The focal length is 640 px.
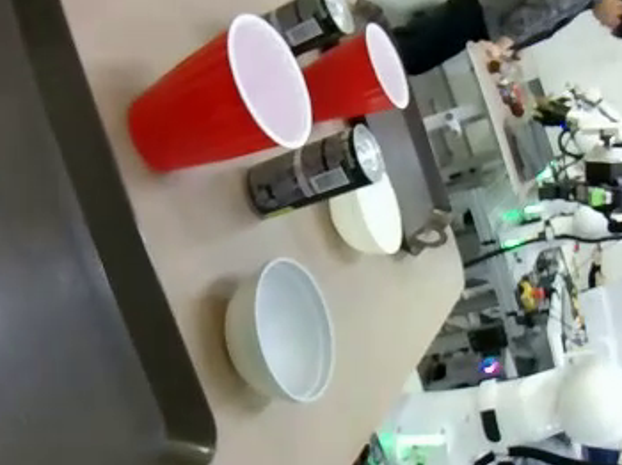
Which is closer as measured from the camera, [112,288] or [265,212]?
[112,288]

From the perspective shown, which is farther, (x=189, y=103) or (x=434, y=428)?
(x=434, y=428)

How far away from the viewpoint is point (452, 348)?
3.014m

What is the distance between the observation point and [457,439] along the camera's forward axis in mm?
999

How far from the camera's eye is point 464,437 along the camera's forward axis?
1000mm

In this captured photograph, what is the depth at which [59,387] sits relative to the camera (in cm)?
34.0

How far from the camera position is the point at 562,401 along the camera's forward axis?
944 mm

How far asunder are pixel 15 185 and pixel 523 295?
101.57 inches

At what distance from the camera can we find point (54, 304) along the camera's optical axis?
351mm

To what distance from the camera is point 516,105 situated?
2.353m

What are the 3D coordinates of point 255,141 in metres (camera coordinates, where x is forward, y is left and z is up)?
(0.406, 0.035, 0.058)

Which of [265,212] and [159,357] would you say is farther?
[265,212]

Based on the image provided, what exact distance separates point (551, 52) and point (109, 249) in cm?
460.9

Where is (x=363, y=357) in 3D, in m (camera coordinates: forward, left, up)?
(0.685, -0.057, -0.134)

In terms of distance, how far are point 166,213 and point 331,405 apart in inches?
9.99

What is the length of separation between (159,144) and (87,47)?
0.093 metres

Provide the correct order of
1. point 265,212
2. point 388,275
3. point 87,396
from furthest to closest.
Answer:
point 388,275 → point 265,212 → point 87,396

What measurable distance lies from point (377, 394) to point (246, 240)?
0.253 meters

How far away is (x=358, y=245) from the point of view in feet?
2.333

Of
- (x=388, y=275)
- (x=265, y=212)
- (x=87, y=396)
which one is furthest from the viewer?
(x=388, y=275)

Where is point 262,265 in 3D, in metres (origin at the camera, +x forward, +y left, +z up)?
(0.555, 0.042, -0.028)

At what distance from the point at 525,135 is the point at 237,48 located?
2177 mm

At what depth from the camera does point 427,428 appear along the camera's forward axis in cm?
101.6
